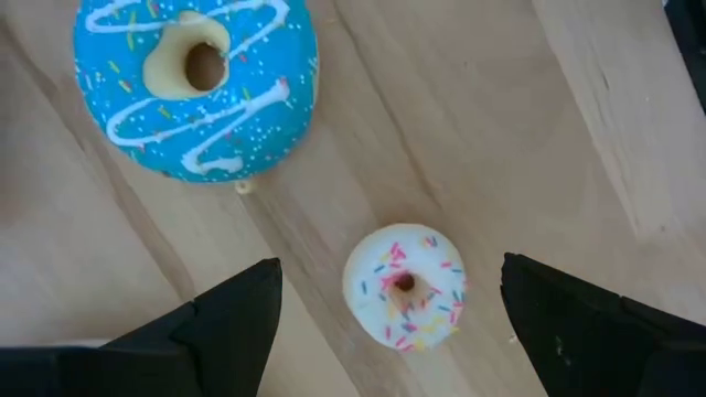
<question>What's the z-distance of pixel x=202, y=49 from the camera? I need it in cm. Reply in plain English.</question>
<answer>Looks like 13.7 cm.</answer>
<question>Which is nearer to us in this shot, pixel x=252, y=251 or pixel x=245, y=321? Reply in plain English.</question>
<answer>Looks like pixel x=245, y=321.</answer>
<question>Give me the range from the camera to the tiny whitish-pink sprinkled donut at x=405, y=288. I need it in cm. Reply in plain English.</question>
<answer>15.2 cm, roughly.</answer>
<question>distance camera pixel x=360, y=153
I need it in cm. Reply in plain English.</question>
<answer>Depth: 14.7 cm.</answer>
